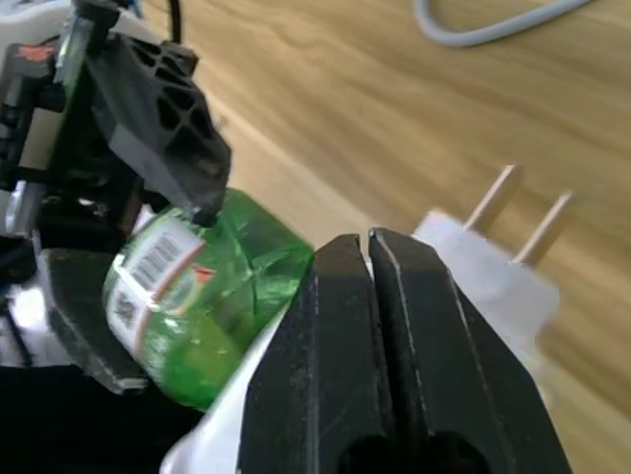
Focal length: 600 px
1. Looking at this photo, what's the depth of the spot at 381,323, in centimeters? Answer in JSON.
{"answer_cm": 7.6}
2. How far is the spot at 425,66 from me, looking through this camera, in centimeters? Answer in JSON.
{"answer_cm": 31.8}
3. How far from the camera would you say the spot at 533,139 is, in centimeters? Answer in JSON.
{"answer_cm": 26.8}
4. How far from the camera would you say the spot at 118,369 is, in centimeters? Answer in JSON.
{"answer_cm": 17.6}
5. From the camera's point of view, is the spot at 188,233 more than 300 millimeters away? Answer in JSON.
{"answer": false}
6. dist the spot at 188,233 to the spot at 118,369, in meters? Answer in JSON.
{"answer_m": 0.053}
